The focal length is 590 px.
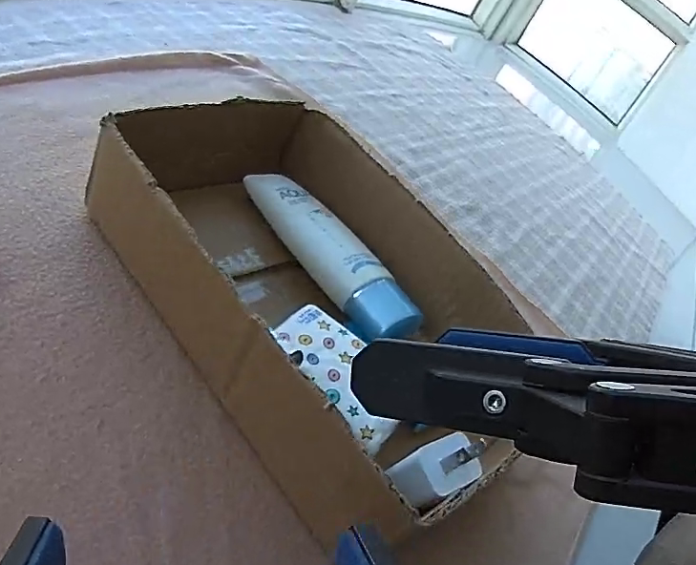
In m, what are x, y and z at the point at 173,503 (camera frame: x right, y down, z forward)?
(-0.072, 0.094, 0.228)

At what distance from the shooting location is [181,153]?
350 mm

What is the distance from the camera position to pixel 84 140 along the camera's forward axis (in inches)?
14.58

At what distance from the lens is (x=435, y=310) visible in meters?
0.381

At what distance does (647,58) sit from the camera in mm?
1385

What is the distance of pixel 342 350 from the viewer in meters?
0.290

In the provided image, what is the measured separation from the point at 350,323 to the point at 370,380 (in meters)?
0.191

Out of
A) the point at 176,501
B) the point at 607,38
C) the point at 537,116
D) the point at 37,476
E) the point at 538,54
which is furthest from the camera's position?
the point at 538,54

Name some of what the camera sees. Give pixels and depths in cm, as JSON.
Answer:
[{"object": "open cardboard box", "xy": [199, 296], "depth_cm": 26.1}, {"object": "white charger", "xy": [437, 474], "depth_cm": 24.3}]

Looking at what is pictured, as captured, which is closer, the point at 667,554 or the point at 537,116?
the point at 667,554

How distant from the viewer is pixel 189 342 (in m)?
0.278

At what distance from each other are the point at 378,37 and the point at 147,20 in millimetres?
446

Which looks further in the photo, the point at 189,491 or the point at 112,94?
the point at 112,94

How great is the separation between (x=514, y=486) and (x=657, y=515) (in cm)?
18.7

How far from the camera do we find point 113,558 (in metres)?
0.198

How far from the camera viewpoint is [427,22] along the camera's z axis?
123.9 cm

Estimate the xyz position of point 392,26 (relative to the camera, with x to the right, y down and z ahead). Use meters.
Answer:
(0.105, -0.480, 1.035)

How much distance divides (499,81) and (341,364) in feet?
3.348
